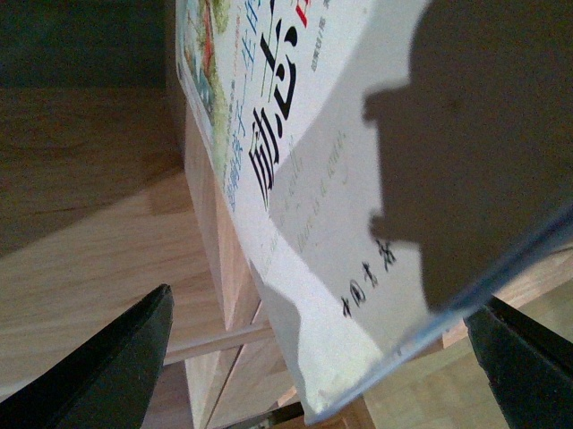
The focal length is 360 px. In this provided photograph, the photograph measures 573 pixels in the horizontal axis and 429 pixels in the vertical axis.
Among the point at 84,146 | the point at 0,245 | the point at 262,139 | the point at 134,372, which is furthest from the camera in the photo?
the point at 84,146

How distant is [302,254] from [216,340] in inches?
7.51

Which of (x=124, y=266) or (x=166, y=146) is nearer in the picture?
(x=124, y=266)

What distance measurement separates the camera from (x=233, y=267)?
205 millimetres

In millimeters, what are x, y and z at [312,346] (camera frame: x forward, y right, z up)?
(91, 7, -33)

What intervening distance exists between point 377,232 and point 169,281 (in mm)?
236

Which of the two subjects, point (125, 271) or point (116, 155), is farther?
point (116, 155)

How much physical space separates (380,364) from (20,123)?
0.410m

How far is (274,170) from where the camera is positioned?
0.324ft

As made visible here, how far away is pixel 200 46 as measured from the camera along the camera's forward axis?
156 mm

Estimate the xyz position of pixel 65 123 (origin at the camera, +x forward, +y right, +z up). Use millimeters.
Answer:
(356, -222, 96)

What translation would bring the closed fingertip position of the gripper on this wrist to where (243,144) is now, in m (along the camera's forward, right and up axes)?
(0.021, -0.023, 0.048)

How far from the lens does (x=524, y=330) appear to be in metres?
0.079

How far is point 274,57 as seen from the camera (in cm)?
8.8

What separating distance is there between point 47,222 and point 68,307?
0.262ft

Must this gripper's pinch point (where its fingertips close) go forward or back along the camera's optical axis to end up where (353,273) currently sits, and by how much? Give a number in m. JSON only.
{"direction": "back", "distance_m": 0.032}

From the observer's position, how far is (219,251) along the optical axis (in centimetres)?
23.6

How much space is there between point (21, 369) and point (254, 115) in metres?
0.221

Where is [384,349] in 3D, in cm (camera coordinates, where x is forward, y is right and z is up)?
(6.3, 1.7, -2.3)

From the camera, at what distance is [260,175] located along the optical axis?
110mm

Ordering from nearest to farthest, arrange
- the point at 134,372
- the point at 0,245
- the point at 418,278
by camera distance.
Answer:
the point at 418,278 < the point at 134,372 < the point at 0,245

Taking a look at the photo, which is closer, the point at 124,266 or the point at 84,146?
the point at 124,266

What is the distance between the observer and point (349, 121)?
63mm

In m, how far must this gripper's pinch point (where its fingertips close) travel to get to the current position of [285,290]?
0.009

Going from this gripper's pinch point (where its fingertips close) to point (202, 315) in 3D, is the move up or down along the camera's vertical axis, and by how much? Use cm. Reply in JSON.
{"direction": "down", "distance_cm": 4.7}

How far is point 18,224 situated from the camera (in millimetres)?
273

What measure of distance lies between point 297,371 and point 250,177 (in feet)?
0.206
